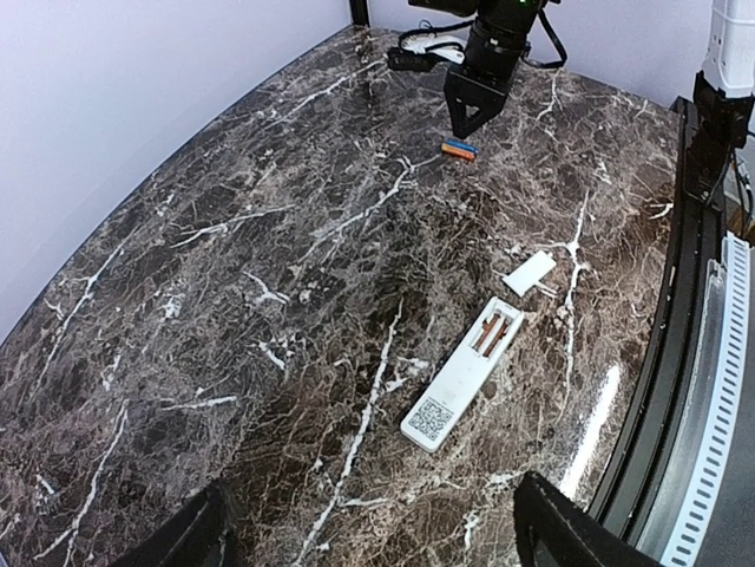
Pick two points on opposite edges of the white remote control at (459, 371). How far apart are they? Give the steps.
Real size ≈ 3.5 cm
Edge pixels: (447, 362), (481, 387)
Apparent size = √((481 − 447)² + (387 − 362)²) = 42 px
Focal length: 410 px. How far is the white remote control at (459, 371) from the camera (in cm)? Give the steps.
Distance from the camera = focal length × real size / apparent size = 410 × 3.5 / 42 = 34.2 cm
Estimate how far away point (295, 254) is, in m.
0.440
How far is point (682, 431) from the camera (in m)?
0.275
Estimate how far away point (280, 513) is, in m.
0.296
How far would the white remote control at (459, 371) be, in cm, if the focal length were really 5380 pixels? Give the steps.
Distance from the camera = focal length × real size / apparent size = 5380 × 3.5 / 42 = 448.3 cm
